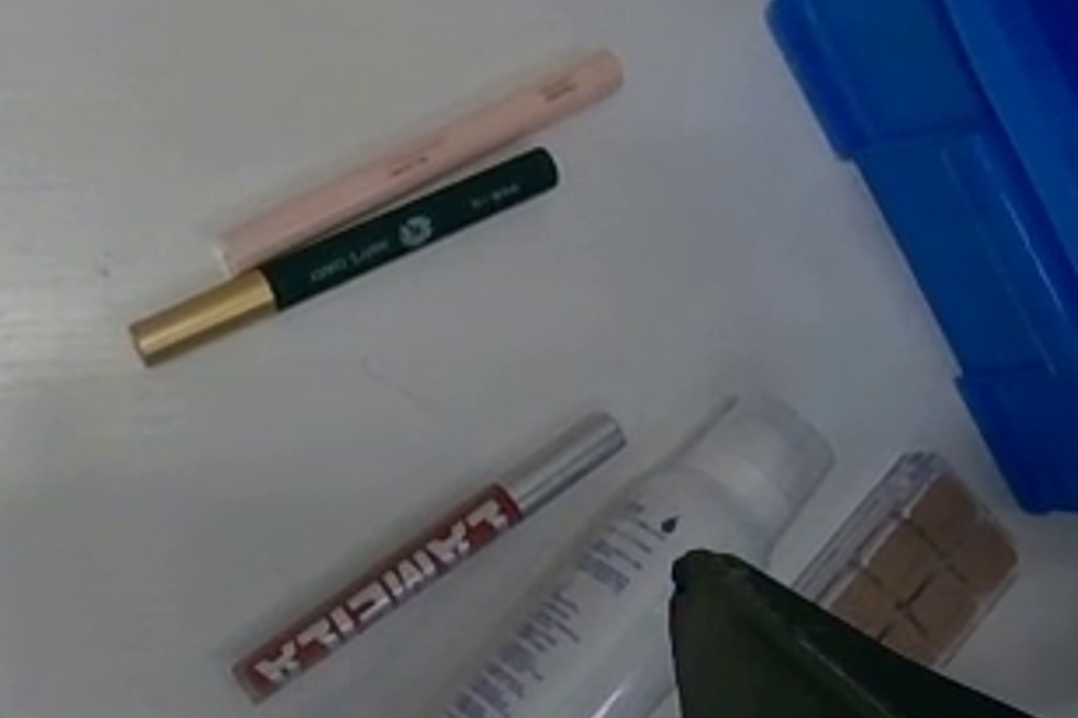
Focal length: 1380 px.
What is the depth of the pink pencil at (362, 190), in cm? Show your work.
Actual size ≈ 13.2 cm
Edge pixels: (221, 259), (620, 64)
Size in the image = √((620 − 221)² + (259 − 64)²) = 444 px
Depth = focal length × actual size / size in the image = 1380 × 13.2 / 444 = 41.0 cm
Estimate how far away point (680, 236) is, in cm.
41.8
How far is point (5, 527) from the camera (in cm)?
37.3
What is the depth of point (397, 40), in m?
0.40
